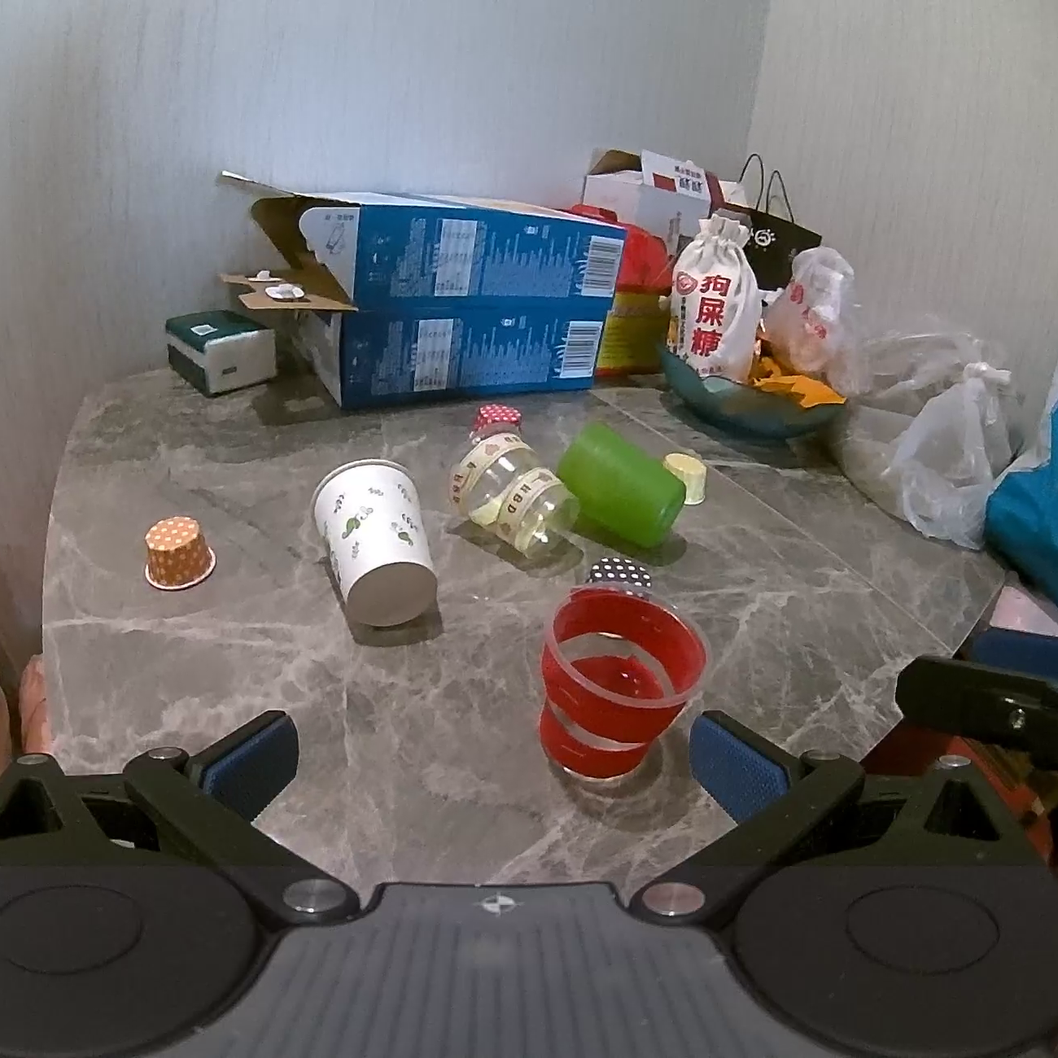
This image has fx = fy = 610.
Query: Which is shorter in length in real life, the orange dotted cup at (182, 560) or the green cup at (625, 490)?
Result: orange dotted cup
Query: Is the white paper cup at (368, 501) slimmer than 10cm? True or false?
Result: True.
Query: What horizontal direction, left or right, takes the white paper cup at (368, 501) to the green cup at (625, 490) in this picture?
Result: right
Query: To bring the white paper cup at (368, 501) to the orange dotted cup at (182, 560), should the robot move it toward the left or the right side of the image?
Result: left
